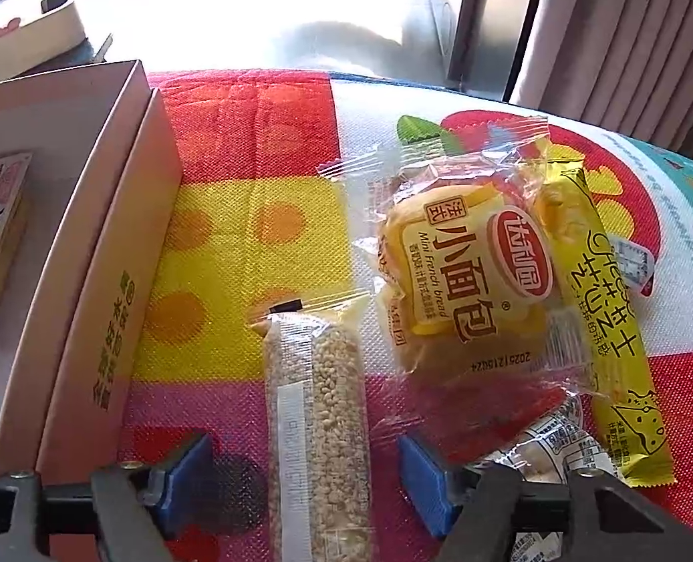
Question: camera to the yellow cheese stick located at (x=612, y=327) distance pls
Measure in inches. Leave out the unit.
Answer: 5.9

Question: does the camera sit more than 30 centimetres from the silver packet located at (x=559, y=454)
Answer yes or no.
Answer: no

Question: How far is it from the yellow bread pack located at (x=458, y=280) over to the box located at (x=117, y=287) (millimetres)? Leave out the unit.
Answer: 107

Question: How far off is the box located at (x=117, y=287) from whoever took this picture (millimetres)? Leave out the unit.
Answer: 151

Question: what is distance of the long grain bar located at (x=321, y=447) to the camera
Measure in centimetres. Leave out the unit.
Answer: 13.2

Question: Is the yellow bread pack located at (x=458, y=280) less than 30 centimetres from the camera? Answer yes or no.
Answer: yes

